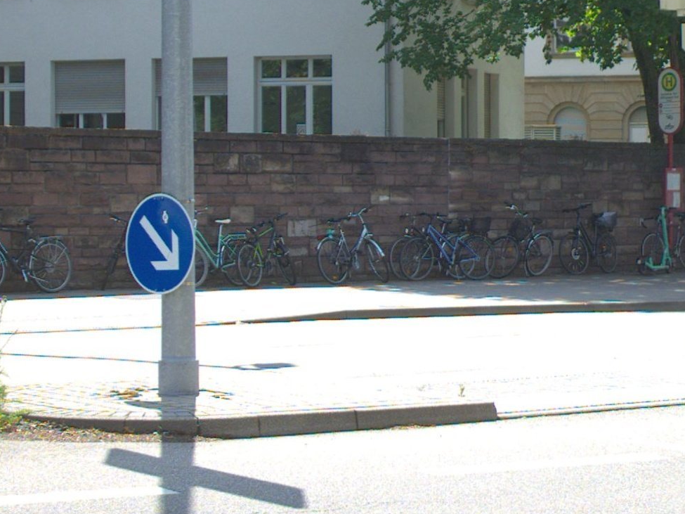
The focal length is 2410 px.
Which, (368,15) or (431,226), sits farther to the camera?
(368,15)

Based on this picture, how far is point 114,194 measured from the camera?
3386 cm

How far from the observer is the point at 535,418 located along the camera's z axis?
14636 mm

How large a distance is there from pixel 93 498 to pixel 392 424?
3.15m

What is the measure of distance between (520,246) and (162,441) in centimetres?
2612

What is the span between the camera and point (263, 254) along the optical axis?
34.9 meters

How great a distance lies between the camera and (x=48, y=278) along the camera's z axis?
33.0 metres

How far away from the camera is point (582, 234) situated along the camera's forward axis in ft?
134

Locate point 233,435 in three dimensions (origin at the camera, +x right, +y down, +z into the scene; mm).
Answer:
(-601, 980, 13346)

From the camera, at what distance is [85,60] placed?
51613 millimetres

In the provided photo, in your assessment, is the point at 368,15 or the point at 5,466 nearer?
the point at 5,466

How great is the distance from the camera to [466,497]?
11361 mm

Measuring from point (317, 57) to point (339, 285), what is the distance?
14.2 m

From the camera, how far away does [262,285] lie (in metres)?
35.2

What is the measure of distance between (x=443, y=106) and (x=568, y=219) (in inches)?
414

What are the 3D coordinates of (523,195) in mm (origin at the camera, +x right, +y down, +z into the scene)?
(2989, -1009, 39684)

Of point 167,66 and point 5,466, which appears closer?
point 5,466

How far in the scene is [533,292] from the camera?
35.4 m

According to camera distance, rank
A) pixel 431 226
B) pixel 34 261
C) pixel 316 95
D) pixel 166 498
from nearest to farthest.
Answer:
pixel 166 498 → pixel 34 261 → pixel 431 226 → pixel 316 95

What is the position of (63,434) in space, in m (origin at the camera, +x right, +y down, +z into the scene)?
(-1.54, 0.97, 13.36)

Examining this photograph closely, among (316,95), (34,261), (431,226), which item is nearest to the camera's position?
(34,261)

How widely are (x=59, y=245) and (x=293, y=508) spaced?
22.3 m

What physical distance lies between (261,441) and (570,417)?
7.37 feet
